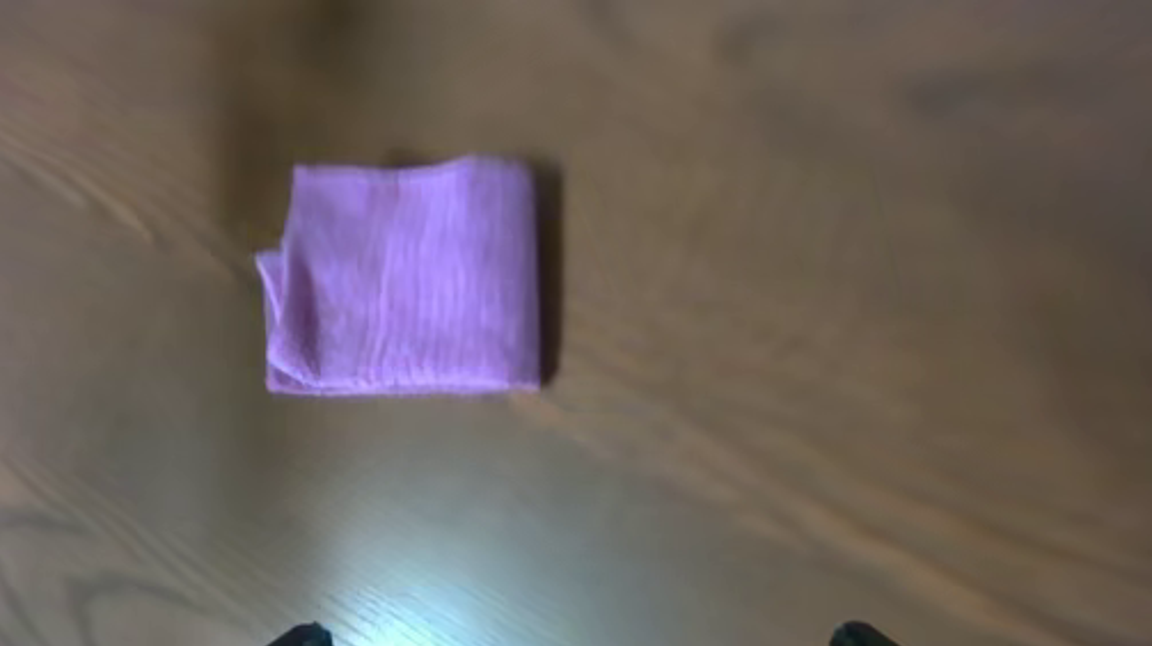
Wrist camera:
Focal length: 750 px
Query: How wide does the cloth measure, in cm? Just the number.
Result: 14.9
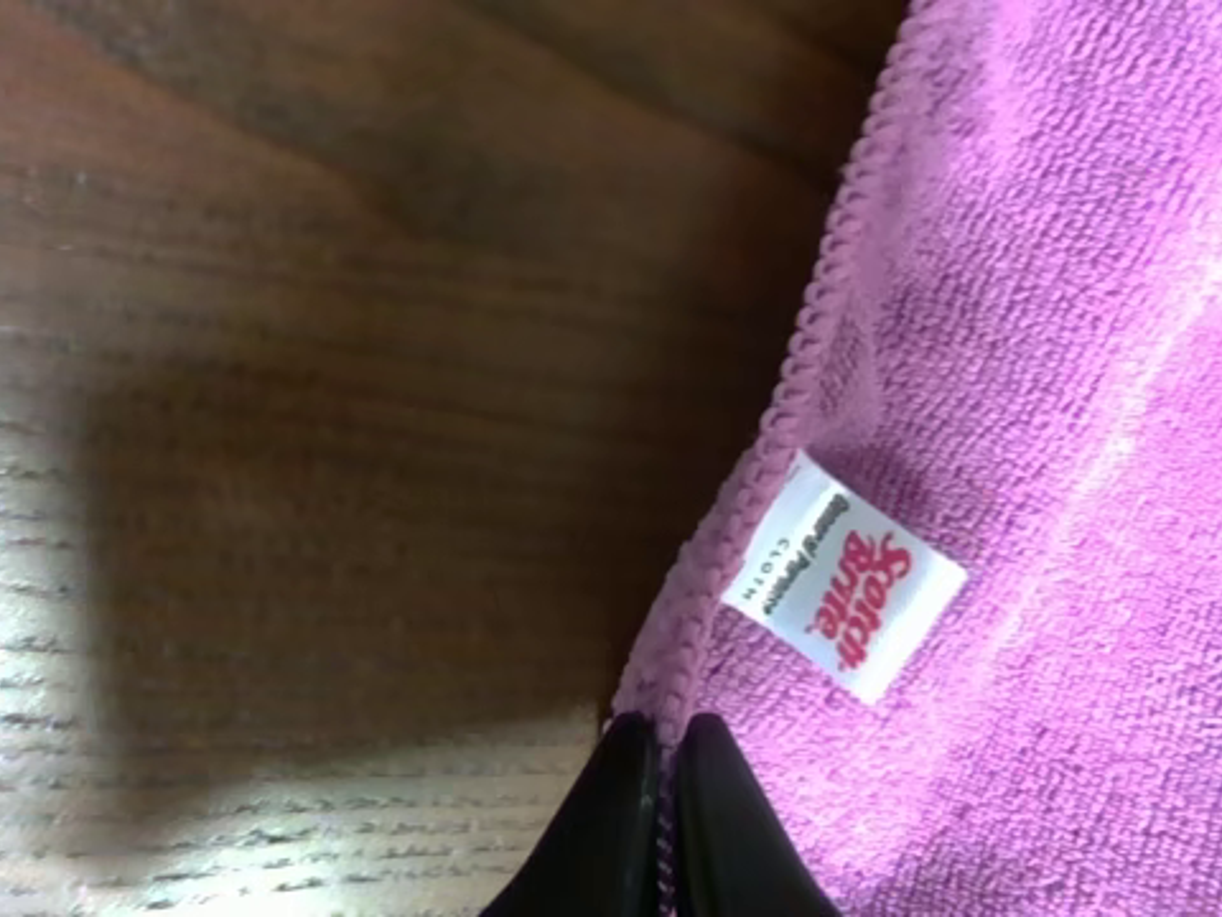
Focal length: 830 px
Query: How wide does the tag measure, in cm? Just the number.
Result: 2.0
